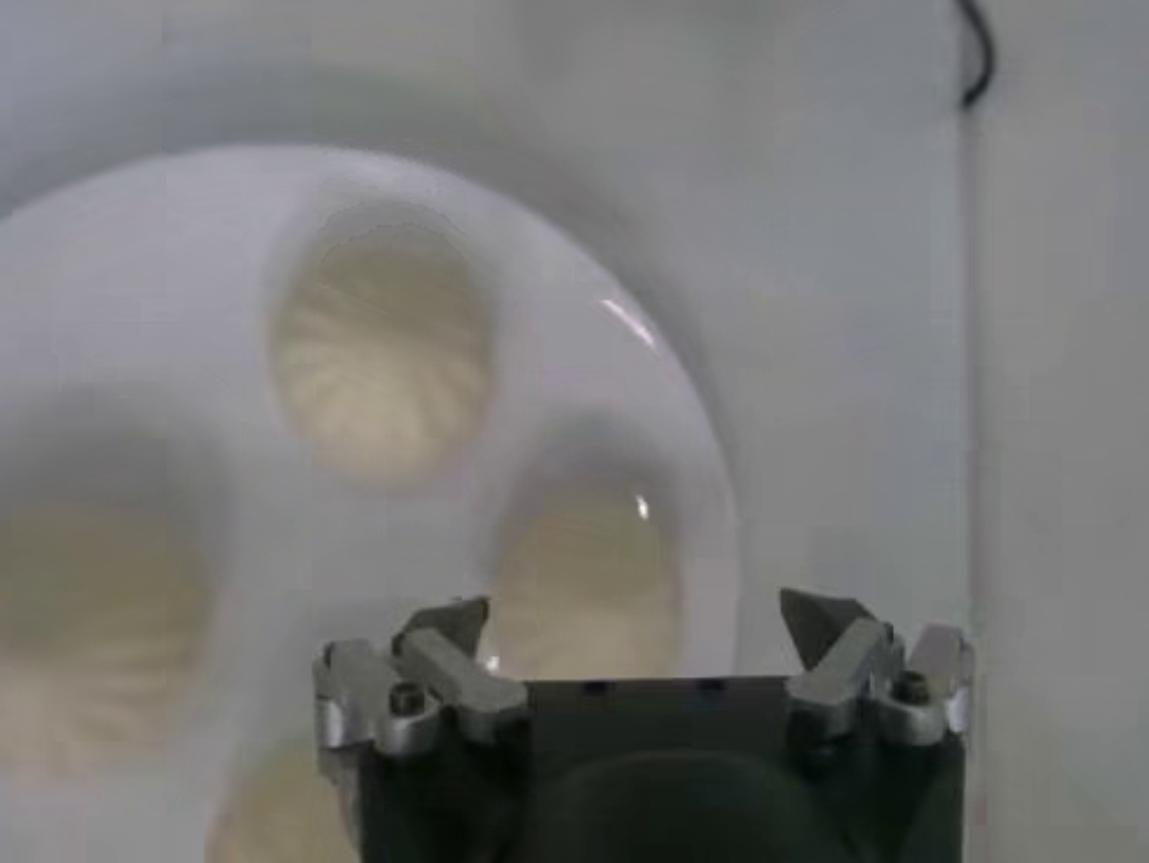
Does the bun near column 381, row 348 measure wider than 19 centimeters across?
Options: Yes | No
No
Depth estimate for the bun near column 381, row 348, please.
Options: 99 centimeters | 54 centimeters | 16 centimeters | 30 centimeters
30 centimeters
